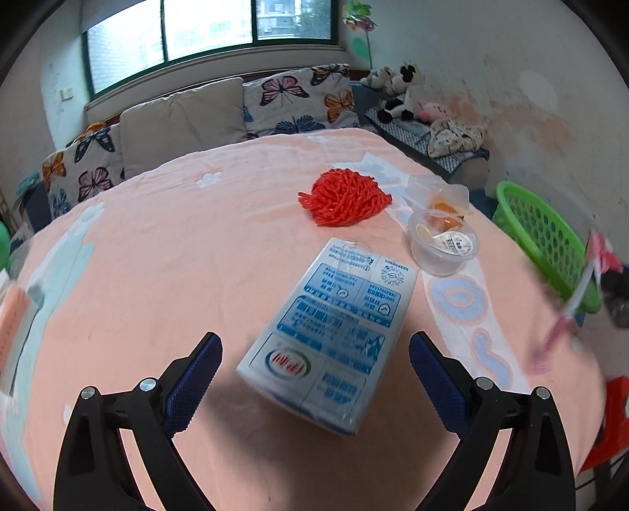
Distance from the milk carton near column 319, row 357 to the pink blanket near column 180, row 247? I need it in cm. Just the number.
19.1
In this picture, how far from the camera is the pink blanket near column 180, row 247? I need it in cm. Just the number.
22.3
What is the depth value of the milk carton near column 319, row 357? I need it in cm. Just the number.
11.0
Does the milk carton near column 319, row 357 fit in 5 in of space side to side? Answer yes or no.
yes
